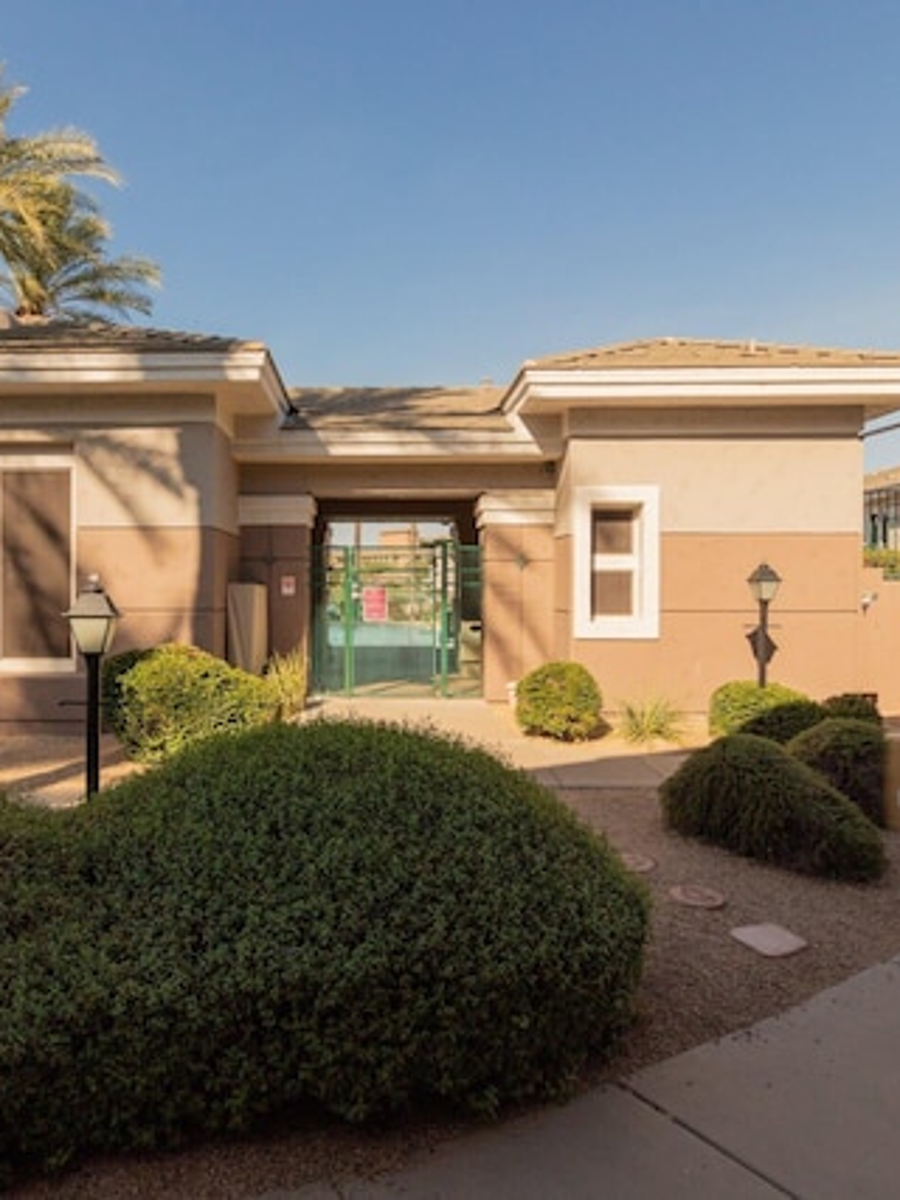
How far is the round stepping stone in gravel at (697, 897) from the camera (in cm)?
436.7
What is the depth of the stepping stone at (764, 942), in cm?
390.1
